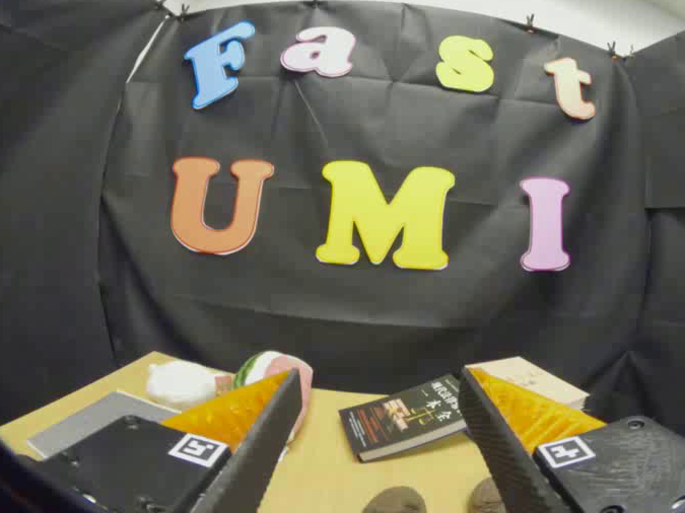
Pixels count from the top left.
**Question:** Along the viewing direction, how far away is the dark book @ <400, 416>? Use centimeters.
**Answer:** Roughly 54.7 centimeters.

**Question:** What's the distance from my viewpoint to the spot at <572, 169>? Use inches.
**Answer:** I'd estimate 30.2 inches.

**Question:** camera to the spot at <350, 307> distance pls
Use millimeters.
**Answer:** I'd estimate 857 millimeters.

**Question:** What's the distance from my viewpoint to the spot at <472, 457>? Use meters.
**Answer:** 0.463 meters.

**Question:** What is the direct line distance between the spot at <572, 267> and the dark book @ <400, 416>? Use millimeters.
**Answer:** approx 690 millimeters

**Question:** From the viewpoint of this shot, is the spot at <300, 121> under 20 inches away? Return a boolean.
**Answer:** false

